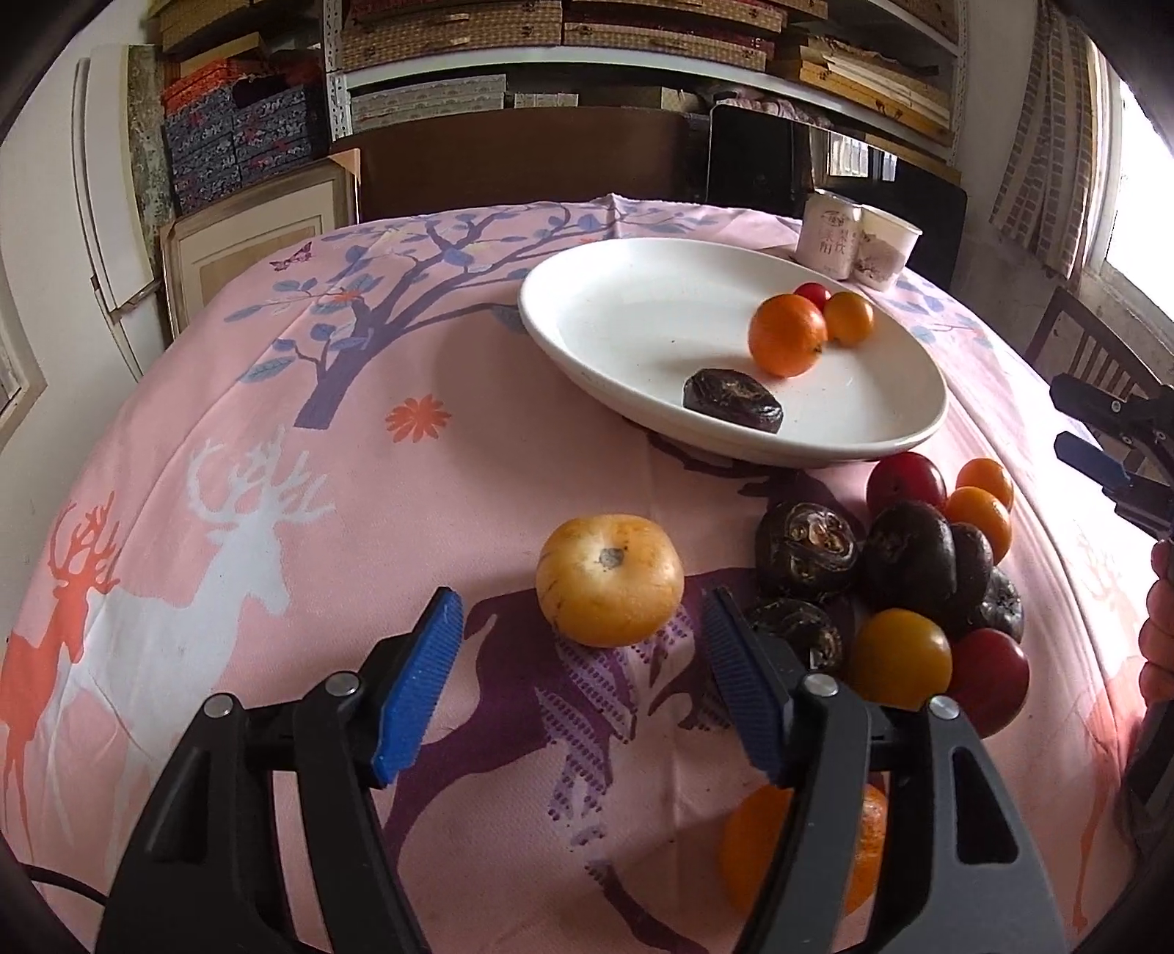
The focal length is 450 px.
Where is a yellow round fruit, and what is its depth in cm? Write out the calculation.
Pixel: (609, 581)
Endpoints: (536, 581), (683, 581)
Size in the image = 683 - 536 = 147 px
True size: about 4.2 cm
Depth = focal length * true size / size in the image = 450 * 4.2 / 147 = 12.9 cm
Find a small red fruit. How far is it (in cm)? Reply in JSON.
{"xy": [907, 475], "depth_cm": 14.9}
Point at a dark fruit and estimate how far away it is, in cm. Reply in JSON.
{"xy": [715, 392], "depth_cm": 16.9}
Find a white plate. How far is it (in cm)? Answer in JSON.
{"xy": [629, 316], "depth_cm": 26.7}
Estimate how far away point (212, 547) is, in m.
0.15
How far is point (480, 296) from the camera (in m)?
0.30
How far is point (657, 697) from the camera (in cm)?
12.4
